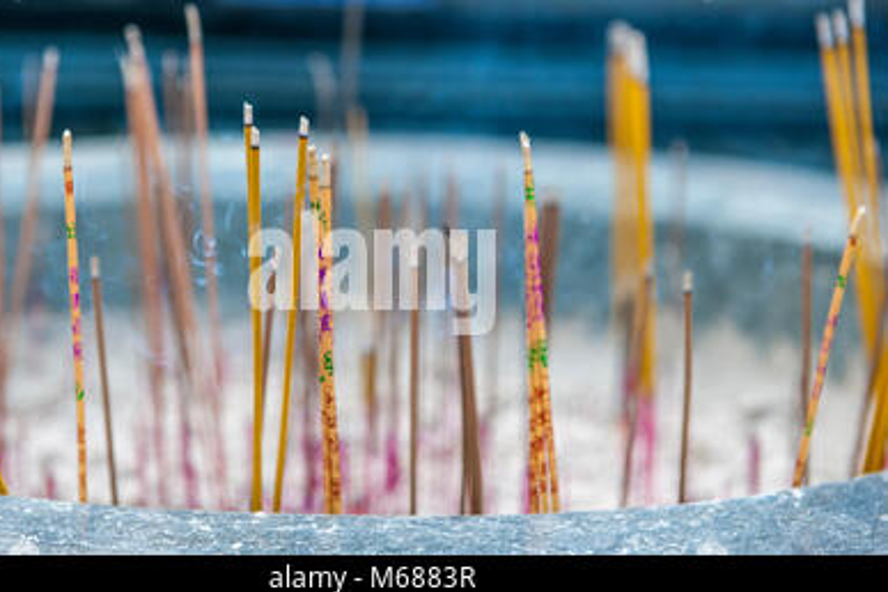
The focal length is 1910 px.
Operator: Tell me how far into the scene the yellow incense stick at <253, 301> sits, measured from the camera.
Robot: Around 1.045 m
